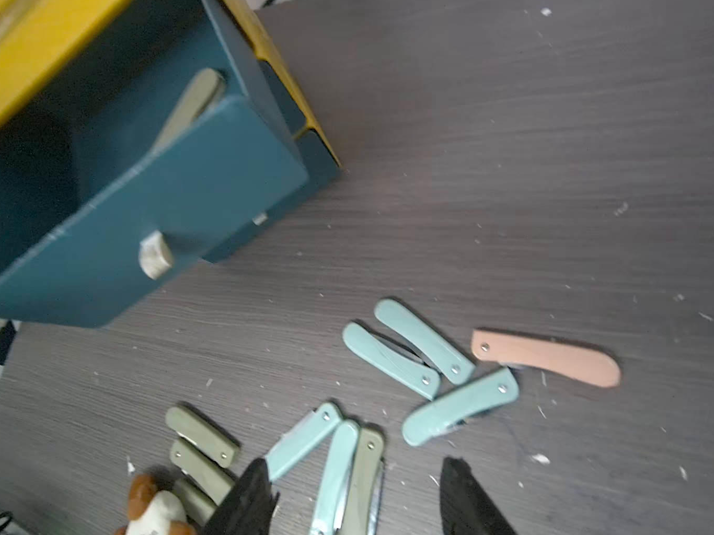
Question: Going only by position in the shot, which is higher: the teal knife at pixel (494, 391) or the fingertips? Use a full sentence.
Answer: In the shot, the teal knife at pixel (494, 391) appears higher than the fingertips.

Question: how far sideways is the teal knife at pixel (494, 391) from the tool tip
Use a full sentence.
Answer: In the left-right direction, the teal knife at pixel (494, 391) is displaced from the claw by 3.9in to the right.

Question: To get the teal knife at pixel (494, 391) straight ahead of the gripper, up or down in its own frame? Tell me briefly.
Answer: You'd move down.

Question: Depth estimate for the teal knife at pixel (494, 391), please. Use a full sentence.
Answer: The range from the camera to the teal knife at pixel (494, 391) is 10.7in.

